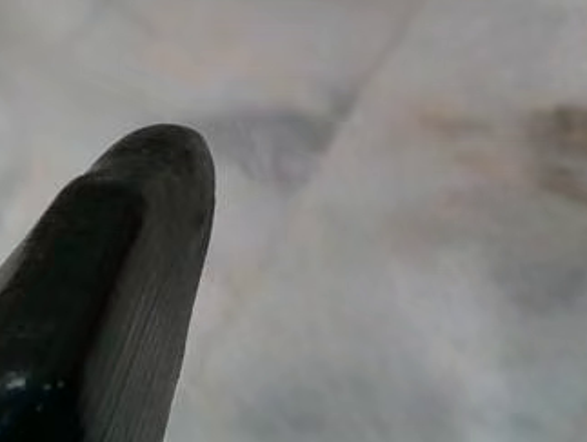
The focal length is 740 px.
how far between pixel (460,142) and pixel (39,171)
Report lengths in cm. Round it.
about 45cm
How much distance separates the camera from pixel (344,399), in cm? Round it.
about 68cm
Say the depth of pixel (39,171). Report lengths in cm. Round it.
about 80cm
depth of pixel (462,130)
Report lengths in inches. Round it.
about 28in
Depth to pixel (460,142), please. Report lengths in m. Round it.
about 0.72m
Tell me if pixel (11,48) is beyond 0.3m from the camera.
yes
